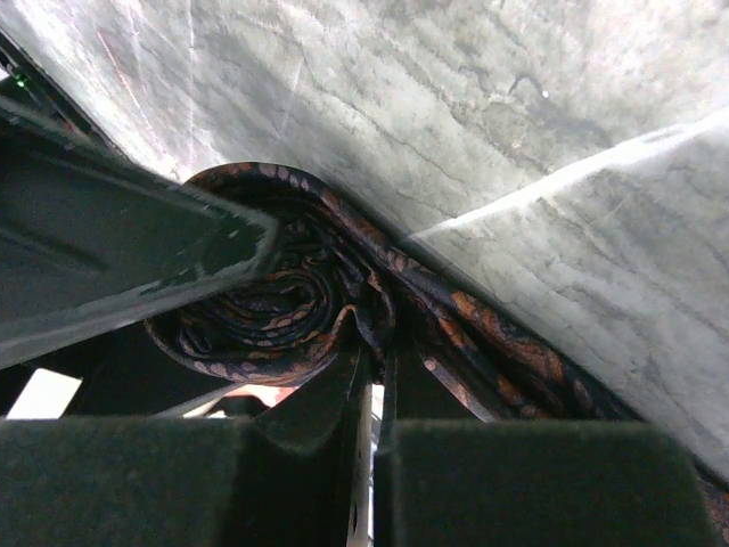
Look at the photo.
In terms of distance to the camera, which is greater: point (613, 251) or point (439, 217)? Point (439, 217).
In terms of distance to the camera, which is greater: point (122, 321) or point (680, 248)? Point (122, 321).
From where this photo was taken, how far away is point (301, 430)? 73 mm.
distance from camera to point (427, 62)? 71 mm.
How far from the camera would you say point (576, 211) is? 67 mm.
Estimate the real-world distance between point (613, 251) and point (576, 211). 8 mm.
